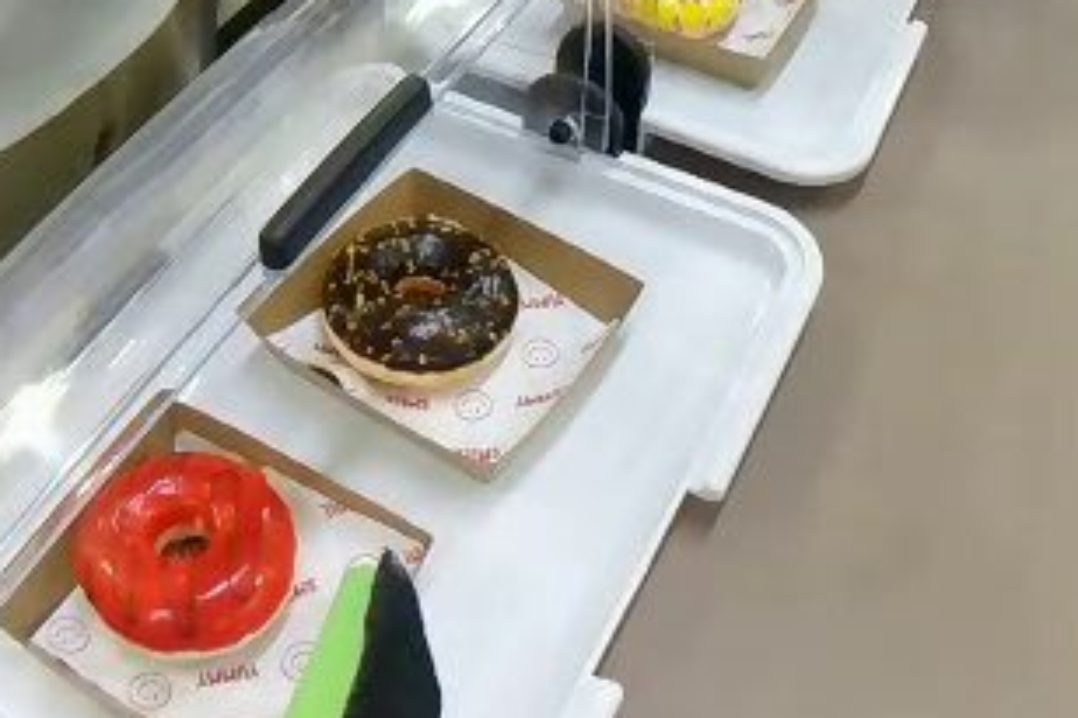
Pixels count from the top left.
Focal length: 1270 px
### Which of the two gets the smaller horizontal pixel coordinate, the red donut seen at 187,541 or the chocolate donut seen at 421,302?
the red donut

### Moving the chocolate donut seen at 421,302 only sideways to close the gap with the red donut seen at 187,541, does it go left or right?
left

### If someone viewed this photo upside down, would the red donut seen at 187,541 look lower than the chocolate donut seen at 421,302 to them?
no

